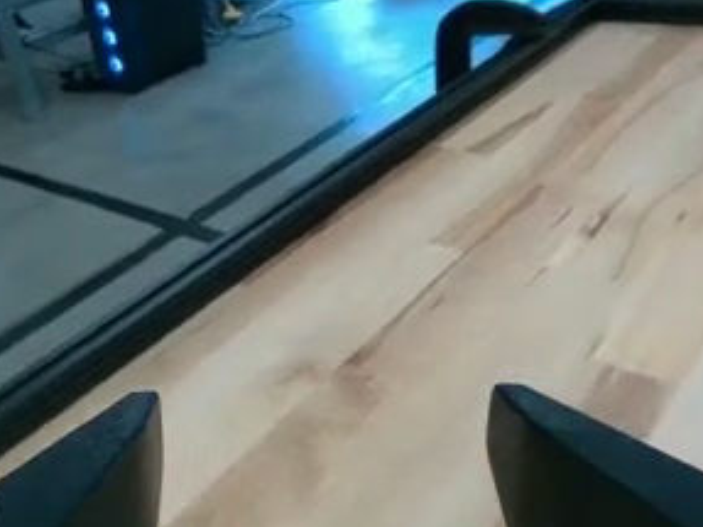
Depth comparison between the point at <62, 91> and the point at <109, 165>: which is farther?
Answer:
The point at <62, 91>
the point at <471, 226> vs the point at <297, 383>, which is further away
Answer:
The point at <471, 226>
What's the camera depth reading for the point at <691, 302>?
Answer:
Approx. 398 mm
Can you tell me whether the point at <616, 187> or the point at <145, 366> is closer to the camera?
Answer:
The point at <145, 366>
